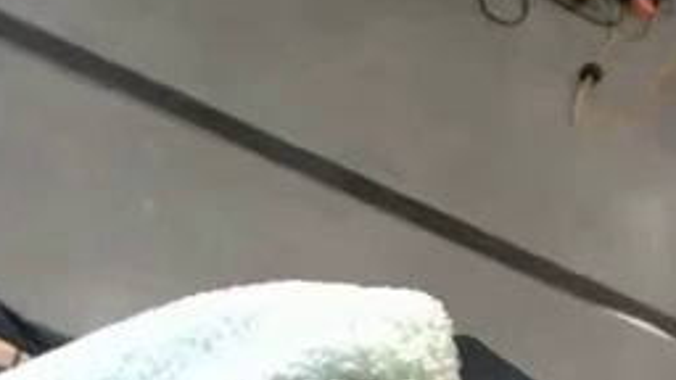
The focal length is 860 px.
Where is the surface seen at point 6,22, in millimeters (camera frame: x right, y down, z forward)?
(-689, -347, 1823)

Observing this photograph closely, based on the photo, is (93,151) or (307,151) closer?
(93,151)

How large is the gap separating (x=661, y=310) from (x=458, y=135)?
64.2cm

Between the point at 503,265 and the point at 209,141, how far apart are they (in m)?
0.699

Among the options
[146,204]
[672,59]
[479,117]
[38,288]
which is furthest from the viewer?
[672,59]

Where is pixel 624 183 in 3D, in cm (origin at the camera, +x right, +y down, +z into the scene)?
(75.9, -1.7, 225.4)

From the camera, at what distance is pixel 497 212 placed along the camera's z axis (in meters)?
2.008

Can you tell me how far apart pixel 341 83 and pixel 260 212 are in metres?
0.482

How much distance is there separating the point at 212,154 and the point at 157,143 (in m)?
0.114

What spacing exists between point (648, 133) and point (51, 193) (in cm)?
164.5

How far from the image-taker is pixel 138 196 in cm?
166.6

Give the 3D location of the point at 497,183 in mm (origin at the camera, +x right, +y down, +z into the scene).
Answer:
(387, -15, 2073)

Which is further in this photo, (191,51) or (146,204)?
(191,51)

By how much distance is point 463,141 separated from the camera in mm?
2118

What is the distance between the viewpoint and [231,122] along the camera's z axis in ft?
6.150

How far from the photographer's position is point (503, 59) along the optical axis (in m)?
2.387

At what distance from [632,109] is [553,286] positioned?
0.790m

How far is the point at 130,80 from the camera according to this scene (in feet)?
6.045

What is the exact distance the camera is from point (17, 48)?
1786 mm

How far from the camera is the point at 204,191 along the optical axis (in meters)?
1.732

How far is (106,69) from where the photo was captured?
183.9 cm

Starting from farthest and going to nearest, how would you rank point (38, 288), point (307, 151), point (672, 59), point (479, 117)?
point (672, 59) → point (479, 117) → point (307, 151) → point (38, 288)

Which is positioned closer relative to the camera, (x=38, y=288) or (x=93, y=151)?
(x=38, y=288)
